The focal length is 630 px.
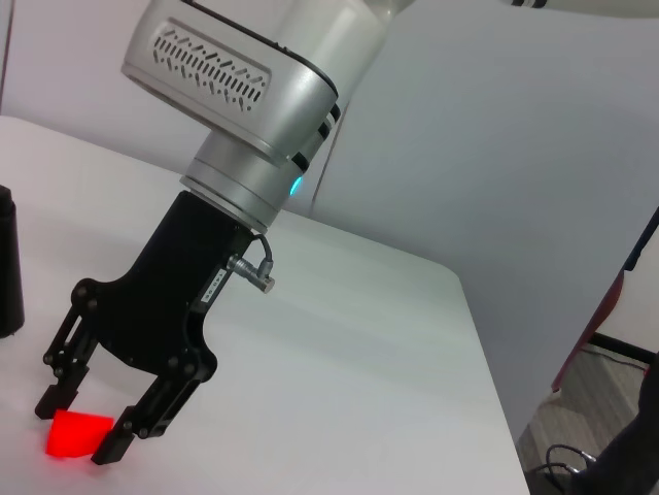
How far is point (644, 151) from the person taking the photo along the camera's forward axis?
72.3 centimetres

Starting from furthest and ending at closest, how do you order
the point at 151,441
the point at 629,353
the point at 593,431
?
the point at 629,353 → the point at 593,431 → the point at 151,441

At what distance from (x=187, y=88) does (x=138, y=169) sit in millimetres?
467

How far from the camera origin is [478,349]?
61.5 cm

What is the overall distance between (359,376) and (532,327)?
0.412 meters

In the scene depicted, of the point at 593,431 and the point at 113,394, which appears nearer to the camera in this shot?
the point at 113,394

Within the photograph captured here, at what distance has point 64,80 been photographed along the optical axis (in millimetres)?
723

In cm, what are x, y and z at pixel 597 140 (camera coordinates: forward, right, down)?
(72.4, 31.4, -12.7)

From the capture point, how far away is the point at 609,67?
693mm

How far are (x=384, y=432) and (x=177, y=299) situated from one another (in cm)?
21.9

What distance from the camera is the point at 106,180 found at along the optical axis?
664 mm

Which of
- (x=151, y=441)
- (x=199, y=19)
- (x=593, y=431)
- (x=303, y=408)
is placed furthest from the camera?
(x=593, y=431)

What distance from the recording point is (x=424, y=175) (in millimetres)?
758

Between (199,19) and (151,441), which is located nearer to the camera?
(199,19)

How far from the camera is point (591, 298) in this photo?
805 mm

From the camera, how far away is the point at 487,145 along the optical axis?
73.8 cm

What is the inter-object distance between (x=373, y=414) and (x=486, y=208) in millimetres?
386

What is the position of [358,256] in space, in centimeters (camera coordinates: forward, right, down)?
(71.7, 4.1, 0.5)

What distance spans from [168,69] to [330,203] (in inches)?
19.90

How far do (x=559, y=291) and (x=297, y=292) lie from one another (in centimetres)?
39.1

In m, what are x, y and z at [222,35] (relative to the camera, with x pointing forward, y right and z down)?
(0.277, -0.044, -0.095)

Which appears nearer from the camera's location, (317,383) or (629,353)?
(317,383)

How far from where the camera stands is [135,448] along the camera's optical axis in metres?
0.361
